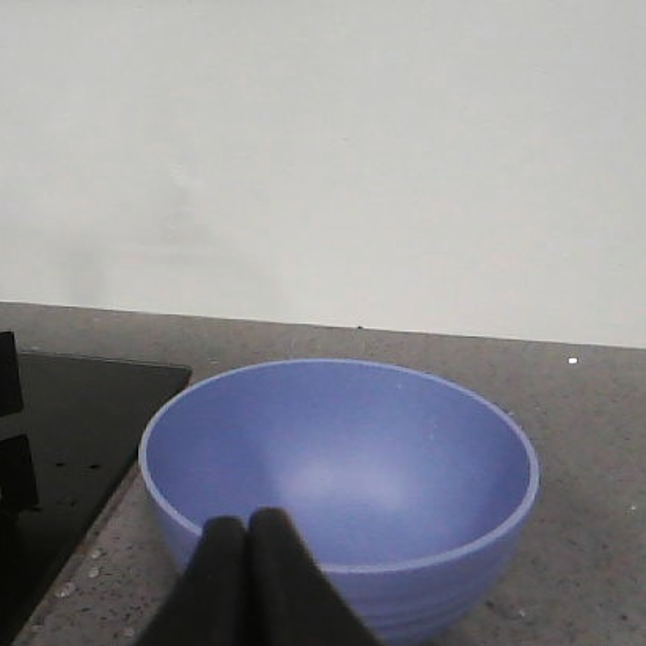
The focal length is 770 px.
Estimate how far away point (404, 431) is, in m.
0.350
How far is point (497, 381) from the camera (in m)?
0.497
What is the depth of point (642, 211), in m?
0.529
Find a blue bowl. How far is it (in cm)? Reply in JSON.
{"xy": [404, 478], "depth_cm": 34.8}
